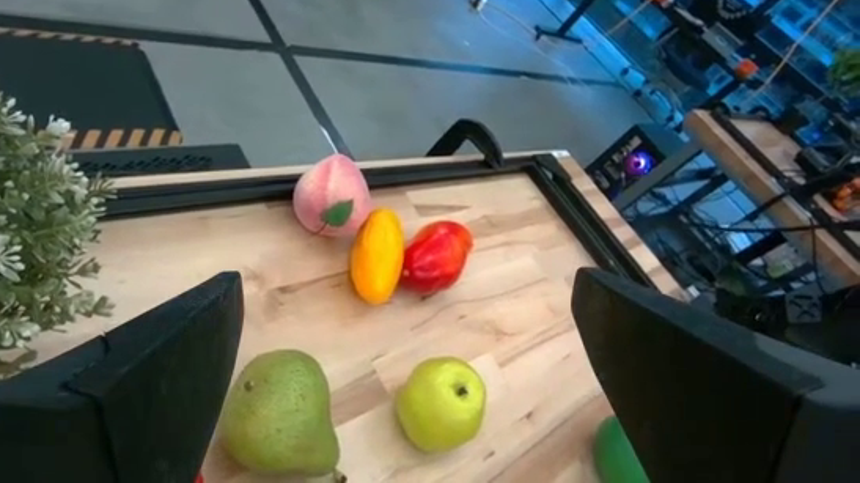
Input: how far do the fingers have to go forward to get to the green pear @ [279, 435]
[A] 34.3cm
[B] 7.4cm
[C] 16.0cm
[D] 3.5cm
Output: [C]
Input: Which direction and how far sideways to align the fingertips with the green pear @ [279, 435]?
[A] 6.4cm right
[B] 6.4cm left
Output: [B]
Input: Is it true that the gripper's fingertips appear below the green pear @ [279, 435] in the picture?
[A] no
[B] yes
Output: [A]
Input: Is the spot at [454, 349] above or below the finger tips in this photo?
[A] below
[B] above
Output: [A]
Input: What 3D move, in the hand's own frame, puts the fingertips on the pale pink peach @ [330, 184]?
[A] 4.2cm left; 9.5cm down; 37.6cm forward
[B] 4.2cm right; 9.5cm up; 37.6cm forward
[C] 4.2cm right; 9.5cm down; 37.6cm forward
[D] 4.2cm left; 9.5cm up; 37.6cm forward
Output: [A]
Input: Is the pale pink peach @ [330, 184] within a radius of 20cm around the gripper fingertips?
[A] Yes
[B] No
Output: [B]
